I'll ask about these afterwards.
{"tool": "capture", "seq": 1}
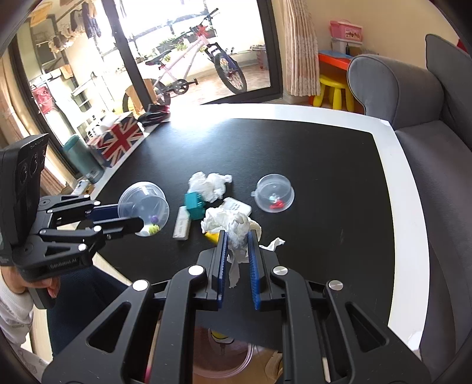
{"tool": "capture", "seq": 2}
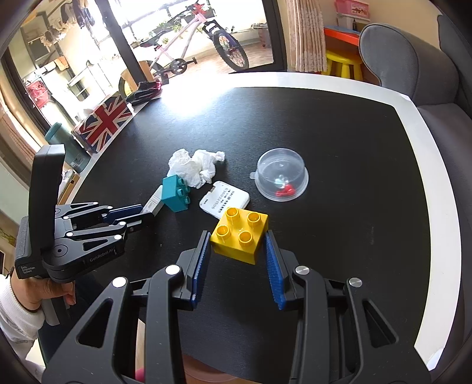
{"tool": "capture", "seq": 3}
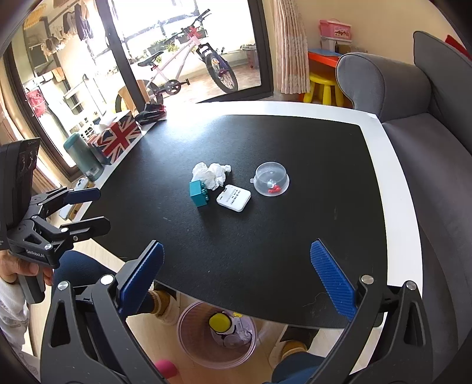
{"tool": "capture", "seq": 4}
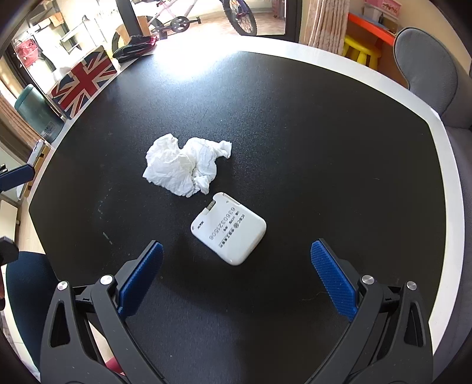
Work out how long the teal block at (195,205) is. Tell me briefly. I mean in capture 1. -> A ruler laid along the teal block at (195,205) would read about 0.043 metres.
